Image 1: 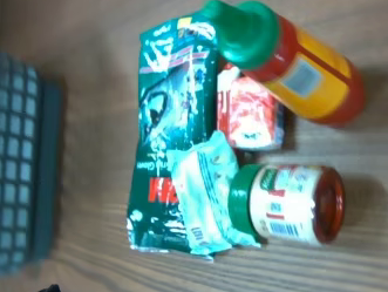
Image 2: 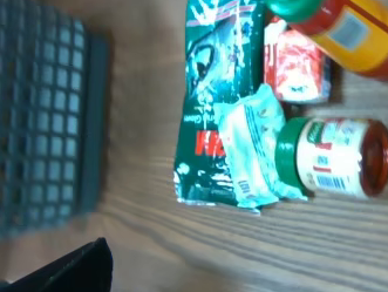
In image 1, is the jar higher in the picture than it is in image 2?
no

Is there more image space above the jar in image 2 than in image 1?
no

